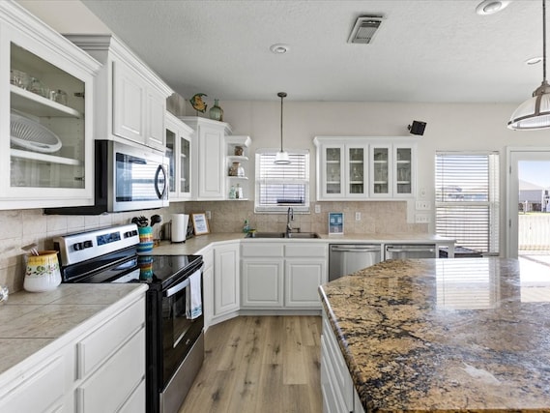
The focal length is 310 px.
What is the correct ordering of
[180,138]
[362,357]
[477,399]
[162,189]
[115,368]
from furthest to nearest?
1. [180,138]
2. [162,189]
3. [115,368]
4. [362,357]
5. [477,399]

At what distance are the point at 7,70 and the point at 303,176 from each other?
3.20m

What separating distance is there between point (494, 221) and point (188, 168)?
3896 millimetres

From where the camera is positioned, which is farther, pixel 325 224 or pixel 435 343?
pixel 325 224

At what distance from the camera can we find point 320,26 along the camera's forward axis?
2274 mm

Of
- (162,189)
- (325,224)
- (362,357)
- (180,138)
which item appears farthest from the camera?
(325,224)

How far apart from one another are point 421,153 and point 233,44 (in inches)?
108

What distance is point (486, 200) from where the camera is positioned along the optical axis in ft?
13.1

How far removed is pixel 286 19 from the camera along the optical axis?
2200mm

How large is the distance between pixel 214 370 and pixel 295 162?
102 inches

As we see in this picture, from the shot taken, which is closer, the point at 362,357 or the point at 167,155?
the point at 362,357

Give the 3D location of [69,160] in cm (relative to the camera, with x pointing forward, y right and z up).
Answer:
(162, -104, 23)

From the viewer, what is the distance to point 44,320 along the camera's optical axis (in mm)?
1210

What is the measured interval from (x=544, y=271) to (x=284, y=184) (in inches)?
110

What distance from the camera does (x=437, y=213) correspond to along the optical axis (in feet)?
13.2

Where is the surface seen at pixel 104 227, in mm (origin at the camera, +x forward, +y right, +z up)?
(2305, -1226, -154)

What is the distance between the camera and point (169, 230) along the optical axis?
3.41m

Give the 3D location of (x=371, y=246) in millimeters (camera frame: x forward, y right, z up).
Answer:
(3373, 1060, -433)

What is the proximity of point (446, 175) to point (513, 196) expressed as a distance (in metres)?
0.90

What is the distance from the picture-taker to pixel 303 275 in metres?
3.41

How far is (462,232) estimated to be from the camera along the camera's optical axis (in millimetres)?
4028

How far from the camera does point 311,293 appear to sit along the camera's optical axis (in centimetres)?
342

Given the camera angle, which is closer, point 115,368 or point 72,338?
point 72,338
